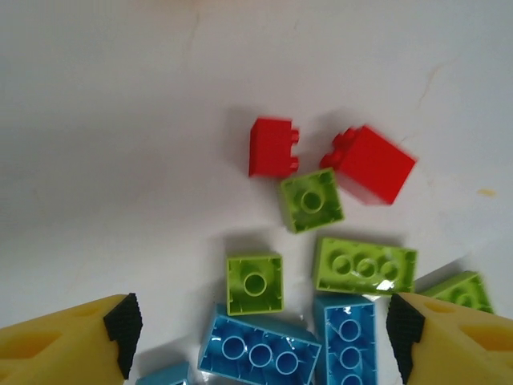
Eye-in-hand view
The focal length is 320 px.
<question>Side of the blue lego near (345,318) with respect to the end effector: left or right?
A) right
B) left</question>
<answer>A</answer>
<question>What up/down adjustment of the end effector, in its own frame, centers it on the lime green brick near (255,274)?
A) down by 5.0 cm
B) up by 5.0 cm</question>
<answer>A</answer>
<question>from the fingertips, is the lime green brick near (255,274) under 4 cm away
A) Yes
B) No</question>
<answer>B</answer>
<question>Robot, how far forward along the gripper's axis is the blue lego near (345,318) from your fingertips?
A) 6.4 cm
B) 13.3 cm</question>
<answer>A</answer>
